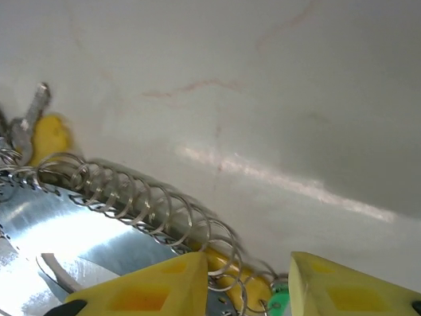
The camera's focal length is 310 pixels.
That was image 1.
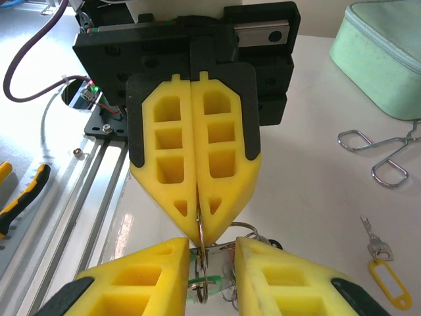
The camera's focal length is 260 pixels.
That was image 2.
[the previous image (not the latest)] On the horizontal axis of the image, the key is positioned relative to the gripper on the left.
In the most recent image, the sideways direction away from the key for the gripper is left.
